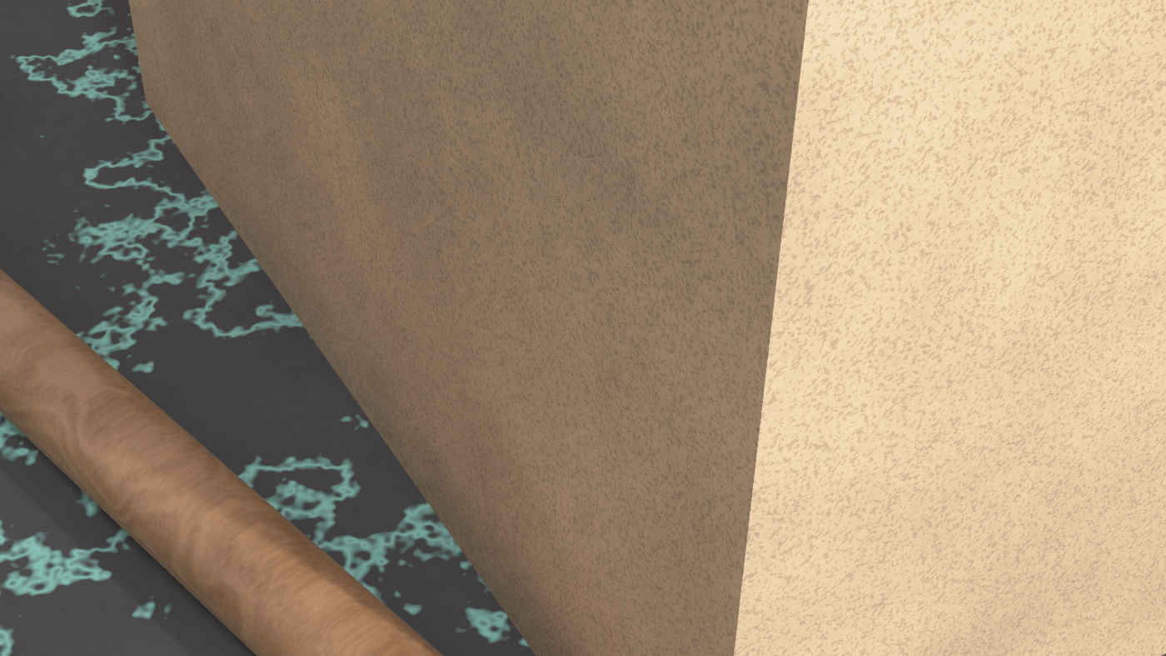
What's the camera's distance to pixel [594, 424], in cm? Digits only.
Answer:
32
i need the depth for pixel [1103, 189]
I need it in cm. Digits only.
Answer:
28
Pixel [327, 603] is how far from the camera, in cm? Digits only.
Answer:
37
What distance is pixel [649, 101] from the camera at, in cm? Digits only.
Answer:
26
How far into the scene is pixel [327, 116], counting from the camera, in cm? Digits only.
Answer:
40
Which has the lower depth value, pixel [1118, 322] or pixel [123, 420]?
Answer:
pixel [1118, 322]
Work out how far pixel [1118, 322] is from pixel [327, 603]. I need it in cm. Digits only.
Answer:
16
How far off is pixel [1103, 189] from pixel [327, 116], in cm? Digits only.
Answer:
18
